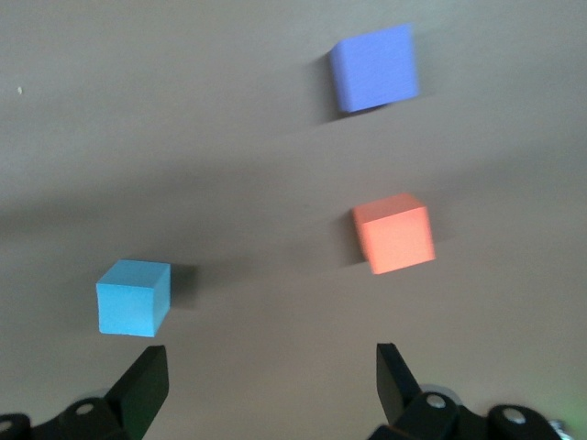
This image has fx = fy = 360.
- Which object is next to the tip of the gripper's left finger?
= The light blue block is next to the tip of the left finger.
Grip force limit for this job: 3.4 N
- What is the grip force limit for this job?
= The grip force limit is 3.4 N.
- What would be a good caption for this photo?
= Three colored blocks lie spread out in front of a black robot gripper.
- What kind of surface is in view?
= A plain grey surface
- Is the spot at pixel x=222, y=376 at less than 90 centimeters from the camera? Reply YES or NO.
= YES
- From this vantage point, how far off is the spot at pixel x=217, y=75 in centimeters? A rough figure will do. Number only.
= 36
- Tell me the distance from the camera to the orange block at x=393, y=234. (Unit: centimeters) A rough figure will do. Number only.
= 35
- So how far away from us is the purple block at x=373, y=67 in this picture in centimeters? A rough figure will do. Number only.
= 30
